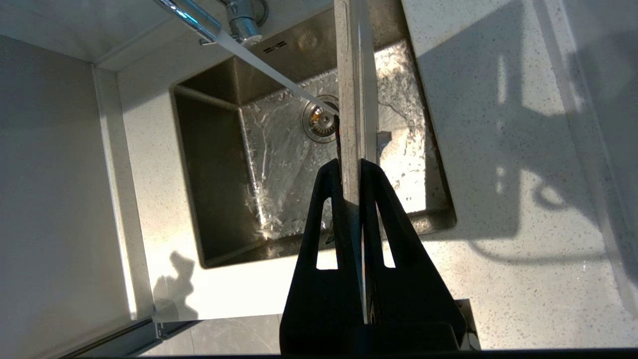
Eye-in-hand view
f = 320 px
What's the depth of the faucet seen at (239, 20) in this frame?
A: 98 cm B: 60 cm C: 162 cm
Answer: B: 60 cm
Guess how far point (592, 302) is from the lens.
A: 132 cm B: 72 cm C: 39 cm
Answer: C: 39 cm
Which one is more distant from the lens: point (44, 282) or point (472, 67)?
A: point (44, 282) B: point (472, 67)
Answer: A: point (44, 282)
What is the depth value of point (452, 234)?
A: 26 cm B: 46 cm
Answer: B: 46 cm
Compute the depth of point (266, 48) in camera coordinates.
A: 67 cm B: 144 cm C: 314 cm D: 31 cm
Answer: A: 67 cm
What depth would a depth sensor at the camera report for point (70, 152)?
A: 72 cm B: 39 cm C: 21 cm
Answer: A: 72 cm
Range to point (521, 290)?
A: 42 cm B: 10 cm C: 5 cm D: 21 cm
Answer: A: 42 cm
